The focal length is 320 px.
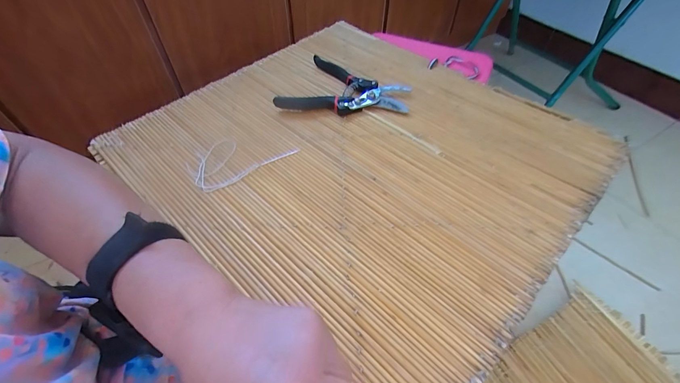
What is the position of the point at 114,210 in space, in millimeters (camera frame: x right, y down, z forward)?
(-177, 15, 248)

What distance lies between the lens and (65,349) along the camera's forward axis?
0.244 meters

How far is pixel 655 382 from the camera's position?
2.023 ft

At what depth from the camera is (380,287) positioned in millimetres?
305

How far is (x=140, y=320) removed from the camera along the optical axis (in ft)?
0.671

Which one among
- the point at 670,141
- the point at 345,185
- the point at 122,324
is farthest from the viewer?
the point at 670,141

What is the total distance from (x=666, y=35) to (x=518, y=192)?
1.190 meters

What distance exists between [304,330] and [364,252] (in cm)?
14.3

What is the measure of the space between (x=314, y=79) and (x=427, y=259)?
13.72 inches

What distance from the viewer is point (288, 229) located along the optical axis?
1.148 ft

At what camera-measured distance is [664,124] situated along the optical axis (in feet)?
3.749

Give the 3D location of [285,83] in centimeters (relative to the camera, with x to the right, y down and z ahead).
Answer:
(-8.9, -17.6, 51.7)

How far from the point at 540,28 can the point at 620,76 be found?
1.199 feet

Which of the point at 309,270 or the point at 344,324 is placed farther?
the point at 309,270

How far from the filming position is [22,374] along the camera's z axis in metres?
0.218

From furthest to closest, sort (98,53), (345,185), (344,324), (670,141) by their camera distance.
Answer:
1. (670,141)
2. (98,53)
3. (345,185)
4. (344,324)

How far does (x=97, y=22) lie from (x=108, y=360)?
28.10 inches

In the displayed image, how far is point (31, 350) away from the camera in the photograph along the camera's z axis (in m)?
0.215

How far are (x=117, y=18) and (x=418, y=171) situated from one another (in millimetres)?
746

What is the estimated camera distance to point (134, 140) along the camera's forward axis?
433 mm

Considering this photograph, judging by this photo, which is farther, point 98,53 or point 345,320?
point 98,53

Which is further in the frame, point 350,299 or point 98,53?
point 98,53

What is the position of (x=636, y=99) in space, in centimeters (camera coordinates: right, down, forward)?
(108.7, -33.6, 116.1)
